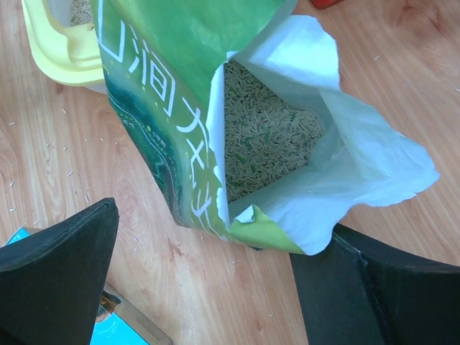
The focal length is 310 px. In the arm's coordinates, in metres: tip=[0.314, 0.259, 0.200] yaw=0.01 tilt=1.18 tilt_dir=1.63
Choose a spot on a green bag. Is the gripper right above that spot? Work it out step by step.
Green bag: pixel (169, 39)
Where the gripper would land: (220, 239)
Error right in the image ≈ -0.008 m
Error up in the image ≈ 0.070 m
Image right, in the arm's axes = (cos(yaw), sin(yaw)) = (cos(0.01), sin(0.01)) = (1.000, 0.010)
Image up, in the arm's axes = (-sin(yaw), cos(yaw)) = (-0.010, 1.000)
Move = error right × image right + error up × image up = -0.008 × (1.000, 0.010) + 0.070 × (-0.010, 1.000) = (-0.009, 0.070) m
New position = tip + move = (0.314, 0.259) + (-0.009, 0.070) = (0.305, 0.329) m
Length of the move = √((-0.009)² + 0.070²) = 0.071 m
Lined up (within 0.02 m)? 0.071 ≥ 0.02, so no
